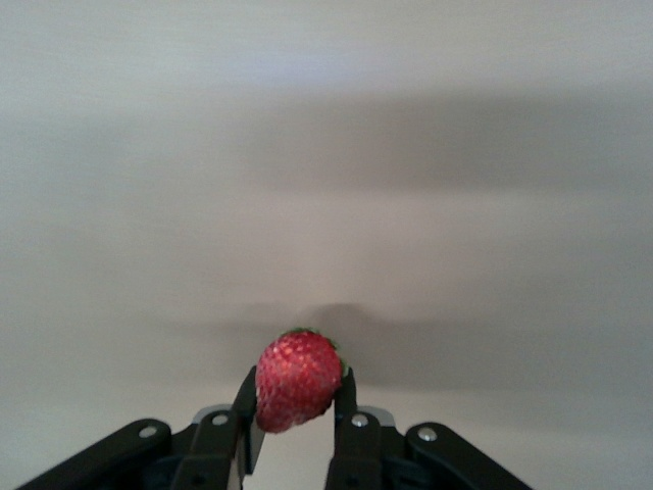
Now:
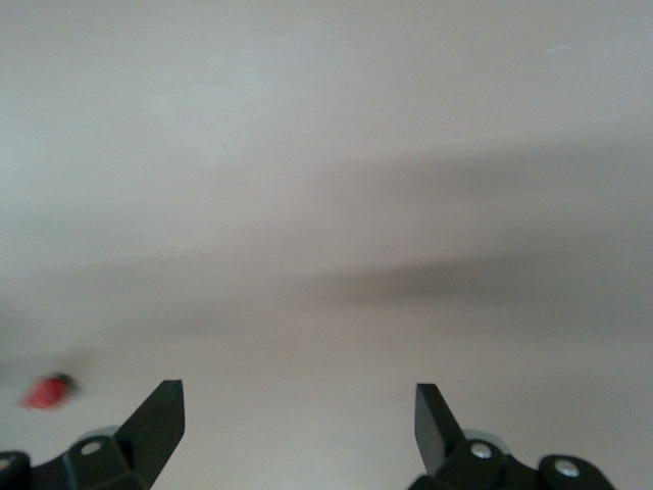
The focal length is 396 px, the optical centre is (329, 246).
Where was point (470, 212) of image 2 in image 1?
[245, 235]
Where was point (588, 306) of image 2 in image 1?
[463, 414]
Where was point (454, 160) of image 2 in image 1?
[203, 130]
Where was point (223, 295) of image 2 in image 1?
out of view
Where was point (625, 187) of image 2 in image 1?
[541, 211]
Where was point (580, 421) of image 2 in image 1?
out of view
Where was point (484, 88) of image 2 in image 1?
out of view
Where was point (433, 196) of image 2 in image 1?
[172, 199]
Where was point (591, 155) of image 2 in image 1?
[475, 140]
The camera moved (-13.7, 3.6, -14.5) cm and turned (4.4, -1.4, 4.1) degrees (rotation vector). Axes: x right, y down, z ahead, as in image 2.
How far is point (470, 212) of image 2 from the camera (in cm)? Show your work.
Match in image 1: (245, 235)
Lens distortion: small
Corrected for the turn = (245, 235) rotated by (-4.4, 1.4, -4.1) degrees = (255, 271)
Disparity in x = 255 − 470 = -215 px
Pixels from centre = 255 − 329 = -74 px
Depth = (focal length × move right − pixels from centre × move ahead) / disparity = (396 × (-13.7) − (-74) × (-14.5)) / (-215) = (-5425.2 − 1073) / (-215) = -6498.2 / (-215) = 30.2 cm
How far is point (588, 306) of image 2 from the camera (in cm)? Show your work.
Match in image 1: (463, 414)
Lens distortion: small
Corrected for the turn = (463, 414) rotated by (-4.4, 1.4, -4.1) degrees = (492, 442)
Disparity in y = 442 − 306 = 136 px
Pixels from centre = 442 − 246 = 196 px
Depth = (focal length × move down − pixels from centre × move ahead) / disparity = (396 × 3.6 − 196 × (-14.5)) / 136 = (1425.6 − (-2842)) / 136 = 4267.6 / 136 = 31.4 cm
